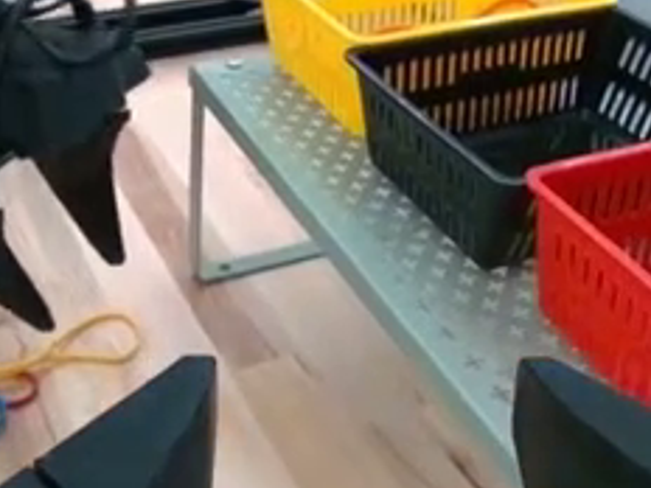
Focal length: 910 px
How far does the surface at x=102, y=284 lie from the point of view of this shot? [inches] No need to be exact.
22

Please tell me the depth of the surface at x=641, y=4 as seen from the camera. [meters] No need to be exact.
3.34

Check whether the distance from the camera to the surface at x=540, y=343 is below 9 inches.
Nope.

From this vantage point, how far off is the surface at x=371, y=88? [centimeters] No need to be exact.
38

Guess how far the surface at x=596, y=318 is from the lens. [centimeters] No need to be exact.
30

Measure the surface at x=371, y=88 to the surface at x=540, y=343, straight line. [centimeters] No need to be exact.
12

